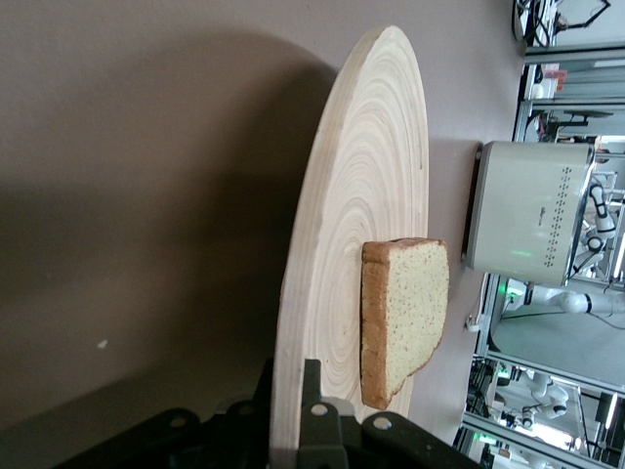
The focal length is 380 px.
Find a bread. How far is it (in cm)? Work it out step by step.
Pixel: (404, 292)
Edges: (405, 239), (405, 380)
Size in the image = 380 - 239 = 141 px
True size ≈ 10.3 cm
Distance from the camera = focal length · true size / size in the image = 380 · 10.3 / 141 = 27.8 cm
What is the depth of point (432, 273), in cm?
30.0
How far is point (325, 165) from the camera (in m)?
0.119
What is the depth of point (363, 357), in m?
0.257
